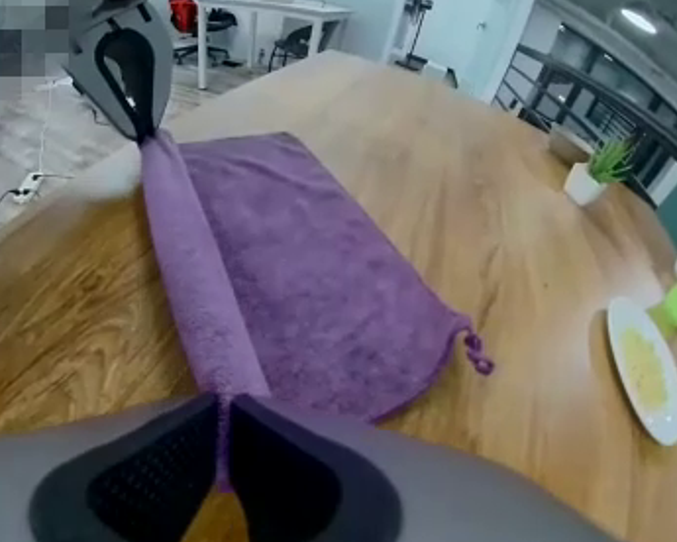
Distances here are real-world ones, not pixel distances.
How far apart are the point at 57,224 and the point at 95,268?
62 millimetres

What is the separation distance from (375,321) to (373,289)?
24mm

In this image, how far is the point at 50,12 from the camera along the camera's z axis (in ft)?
0.291

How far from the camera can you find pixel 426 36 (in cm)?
381.2

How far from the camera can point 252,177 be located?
242 millimetres

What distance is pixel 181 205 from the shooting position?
6.52 inches

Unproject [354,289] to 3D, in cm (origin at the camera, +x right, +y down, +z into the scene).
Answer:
(1.0, 1.2, 19.9)

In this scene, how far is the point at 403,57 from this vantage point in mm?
4047

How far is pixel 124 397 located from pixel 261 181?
0.645 feet

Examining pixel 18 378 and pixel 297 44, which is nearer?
pixel 18 378

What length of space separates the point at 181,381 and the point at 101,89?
0.222 m

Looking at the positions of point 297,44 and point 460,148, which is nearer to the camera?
point 460,148

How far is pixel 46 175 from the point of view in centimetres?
98.7

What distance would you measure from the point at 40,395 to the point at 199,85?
270.0 centimetres

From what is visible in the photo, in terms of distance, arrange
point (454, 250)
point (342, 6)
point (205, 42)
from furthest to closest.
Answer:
1. point (342, 6)
2. point (205, 42)
3. point (454, 250)

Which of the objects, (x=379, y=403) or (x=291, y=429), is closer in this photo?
(x=291, y=429)

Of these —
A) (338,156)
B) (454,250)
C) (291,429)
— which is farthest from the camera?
(338,156)

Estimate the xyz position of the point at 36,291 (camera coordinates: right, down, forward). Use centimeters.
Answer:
(-18.2, 1.7, 11.9)

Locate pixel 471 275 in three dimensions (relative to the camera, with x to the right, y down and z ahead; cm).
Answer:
(10.8, 0.5, 24.8)

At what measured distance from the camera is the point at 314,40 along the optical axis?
1.702m

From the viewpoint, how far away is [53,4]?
0.282 feet

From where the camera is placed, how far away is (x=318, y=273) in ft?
0.648

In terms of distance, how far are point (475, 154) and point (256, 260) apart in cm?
38.1
